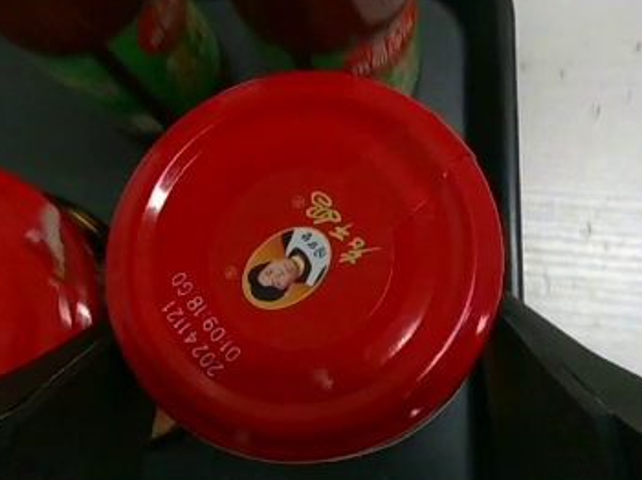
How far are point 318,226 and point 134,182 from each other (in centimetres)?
3.3

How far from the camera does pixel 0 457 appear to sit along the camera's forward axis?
3.14 inches

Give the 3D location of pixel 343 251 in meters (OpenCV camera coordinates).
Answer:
(0.004, 0.002, 0.115)

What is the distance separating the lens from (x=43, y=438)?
90 millimetres

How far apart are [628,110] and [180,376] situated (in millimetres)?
210

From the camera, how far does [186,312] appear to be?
0.380 ft

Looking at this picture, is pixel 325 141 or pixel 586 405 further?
pixel 325 141

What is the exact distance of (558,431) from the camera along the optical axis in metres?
0.09

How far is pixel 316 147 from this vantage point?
11.9cm

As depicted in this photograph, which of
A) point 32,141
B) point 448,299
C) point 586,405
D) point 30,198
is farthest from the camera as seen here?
point 32,141

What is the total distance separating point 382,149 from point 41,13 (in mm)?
111

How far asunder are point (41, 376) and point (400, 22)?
13.6 centimetres

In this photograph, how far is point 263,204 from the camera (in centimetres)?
11.8

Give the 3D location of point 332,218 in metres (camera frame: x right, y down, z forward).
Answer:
(0.002, -0.003, 0.116)

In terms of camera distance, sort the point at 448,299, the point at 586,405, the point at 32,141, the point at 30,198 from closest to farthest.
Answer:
the point at 586,405, the point at 448,299, the point at 30,198, the point at 32,141

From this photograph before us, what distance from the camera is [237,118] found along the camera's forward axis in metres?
0.12

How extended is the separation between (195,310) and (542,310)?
16.7cm

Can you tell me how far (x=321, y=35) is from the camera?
0.18 metres

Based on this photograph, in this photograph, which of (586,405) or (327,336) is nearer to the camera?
(586,405)

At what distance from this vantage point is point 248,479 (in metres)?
0.25

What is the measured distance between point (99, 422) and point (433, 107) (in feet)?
0.63

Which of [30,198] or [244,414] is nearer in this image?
[244,414]

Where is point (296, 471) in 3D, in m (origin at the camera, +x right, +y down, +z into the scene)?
(-0.008, 0.080, 0.252)
